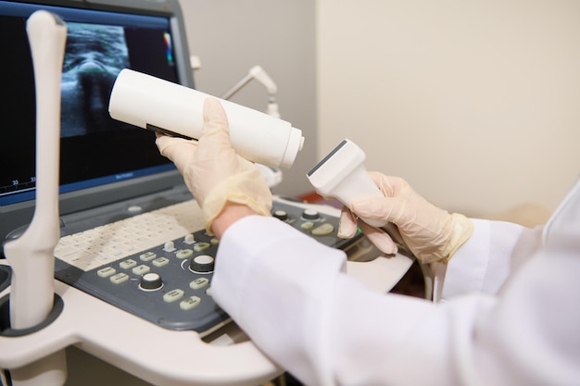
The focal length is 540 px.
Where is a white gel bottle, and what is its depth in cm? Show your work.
Pixel: (188, 118)
Opposite edges: (112, 91), (301, 148)
Size in pixels = √((301 − 112)² + (148 − 91)²) = 197 px
Actual size ≈ 20.3 cm
Distance = focal length × actual size ÷ size in pixels = 540 × 20.3 ÷ 197 = 55.6 cm
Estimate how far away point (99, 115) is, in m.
0.670
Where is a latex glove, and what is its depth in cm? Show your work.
Pixel: (217, 168)
Opposite edges: (165, 135), (262, 215)
Size in pixels = √((262 − 165)² + (215 − 135)²) = 126 px
Actual size ≈ 12.2 cm
Distance = focal length × actual size ÷ size in pixels = 540 × 12.2 ÷ 126 = 52.3 cm
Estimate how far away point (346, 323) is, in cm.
41.4
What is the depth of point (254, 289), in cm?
45.3
